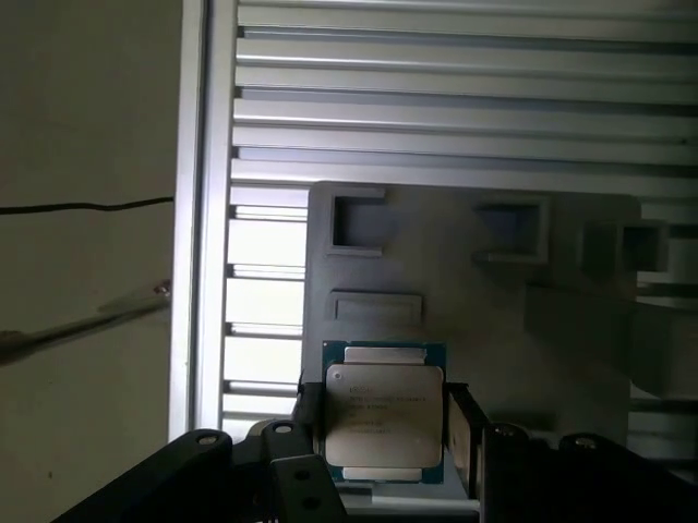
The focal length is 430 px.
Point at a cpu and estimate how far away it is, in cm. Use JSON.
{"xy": [384, 405], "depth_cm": 15.4}
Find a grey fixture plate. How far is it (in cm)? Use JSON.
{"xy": [480, 327], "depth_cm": 28.2}
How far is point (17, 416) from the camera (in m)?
1.147
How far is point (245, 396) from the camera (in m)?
0.293
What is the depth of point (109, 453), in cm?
114.7
